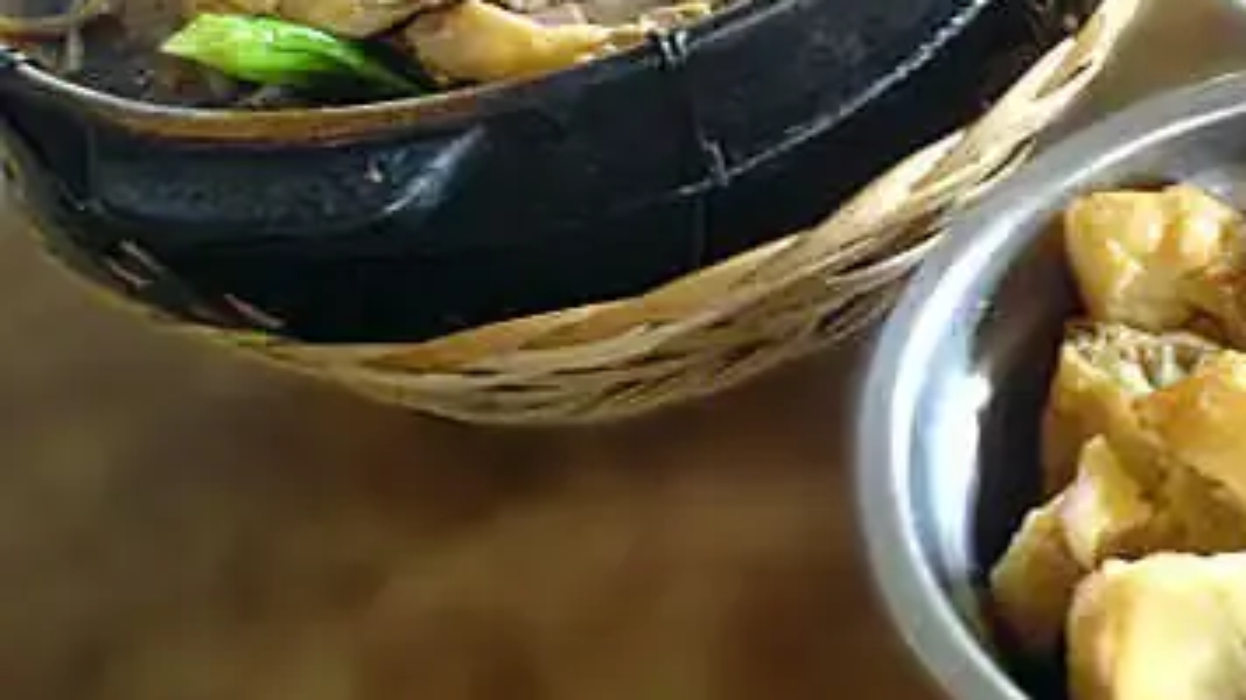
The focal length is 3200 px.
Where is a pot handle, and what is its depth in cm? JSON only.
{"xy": [271, 187], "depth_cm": 61.9}
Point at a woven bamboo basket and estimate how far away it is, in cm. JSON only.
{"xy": [845, 243], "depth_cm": 65.1}
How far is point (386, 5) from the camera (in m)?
0.652
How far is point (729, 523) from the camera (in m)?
0.687
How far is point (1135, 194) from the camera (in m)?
0.638
